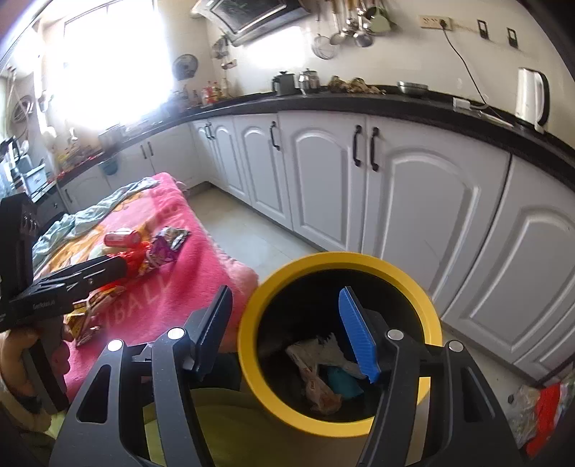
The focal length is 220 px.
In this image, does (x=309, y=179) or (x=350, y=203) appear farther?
(x=309, y=179)

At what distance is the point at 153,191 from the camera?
60.5 centimetres

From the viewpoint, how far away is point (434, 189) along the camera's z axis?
1.494ft

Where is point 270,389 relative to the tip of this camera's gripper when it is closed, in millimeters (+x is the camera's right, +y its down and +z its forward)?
(-18, 133, 71)

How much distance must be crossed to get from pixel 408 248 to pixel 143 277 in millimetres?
692

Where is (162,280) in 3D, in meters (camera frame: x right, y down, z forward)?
(-0.192, 0.069, 0.302)

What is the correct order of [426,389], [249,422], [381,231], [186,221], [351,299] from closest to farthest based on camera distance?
[351,299], [426,389], [249,422], [186,221], [381,231]

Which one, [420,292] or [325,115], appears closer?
[420,292]

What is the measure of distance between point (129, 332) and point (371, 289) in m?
0.379

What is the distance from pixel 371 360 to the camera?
68mm

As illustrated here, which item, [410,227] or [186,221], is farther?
[410,227]

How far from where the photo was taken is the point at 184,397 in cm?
4.7

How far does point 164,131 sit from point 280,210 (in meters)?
1.272

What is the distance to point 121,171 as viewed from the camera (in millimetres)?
1352

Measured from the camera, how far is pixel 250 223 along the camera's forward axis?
1.423 m

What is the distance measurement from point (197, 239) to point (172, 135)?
5.449 ft

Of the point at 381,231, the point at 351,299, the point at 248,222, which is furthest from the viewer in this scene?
the point at 248,222

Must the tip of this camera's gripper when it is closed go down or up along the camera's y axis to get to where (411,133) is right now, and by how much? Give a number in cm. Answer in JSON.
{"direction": "up", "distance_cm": 28.8}

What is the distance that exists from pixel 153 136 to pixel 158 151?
0.140 meters

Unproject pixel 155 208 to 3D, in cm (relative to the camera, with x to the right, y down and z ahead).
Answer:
(-34.5, -7.4, 51.0)

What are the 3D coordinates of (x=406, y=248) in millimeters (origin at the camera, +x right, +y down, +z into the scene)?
(379, 38, 619)

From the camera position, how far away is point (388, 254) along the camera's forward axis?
0.695m

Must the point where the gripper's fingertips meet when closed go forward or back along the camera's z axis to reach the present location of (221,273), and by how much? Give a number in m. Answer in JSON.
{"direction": "forward", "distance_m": 0.163}

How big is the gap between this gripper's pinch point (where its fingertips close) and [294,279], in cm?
20.5

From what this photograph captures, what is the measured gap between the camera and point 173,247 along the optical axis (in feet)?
1.144

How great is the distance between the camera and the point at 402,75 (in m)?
0.726

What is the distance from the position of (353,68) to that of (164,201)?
1.133m
